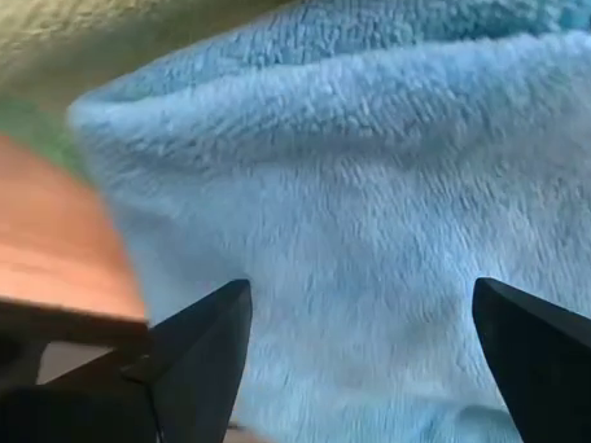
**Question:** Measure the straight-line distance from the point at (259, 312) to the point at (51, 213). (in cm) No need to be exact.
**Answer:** Approx. 8 cm.

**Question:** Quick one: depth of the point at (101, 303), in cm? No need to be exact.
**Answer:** Approx. 18 cm.

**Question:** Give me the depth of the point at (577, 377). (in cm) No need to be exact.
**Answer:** Approx. 6 cm.

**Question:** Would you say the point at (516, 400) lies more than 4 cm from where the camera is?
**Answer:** Yep.

